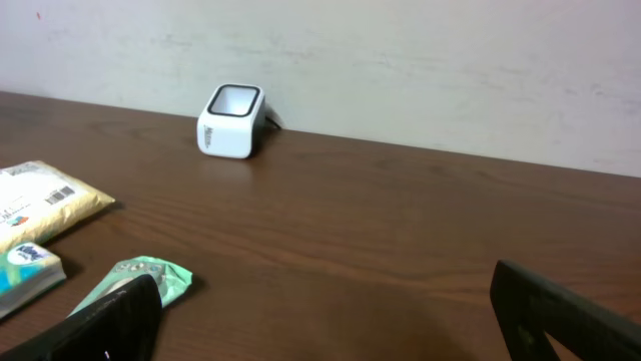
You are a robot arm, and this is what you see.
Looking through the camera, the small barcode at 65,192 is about 35 cm away.
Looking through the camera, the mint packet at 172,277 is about 28 cm away.
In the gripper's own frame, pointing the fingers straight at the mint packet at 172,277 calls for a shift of 12 cm to the left and 12 cm down.
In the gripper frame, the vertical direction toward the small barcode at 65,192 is down.
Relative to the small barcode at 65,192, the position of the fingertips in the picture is lower.
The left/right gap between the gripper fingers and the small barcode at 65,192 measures 27 cm to the left.
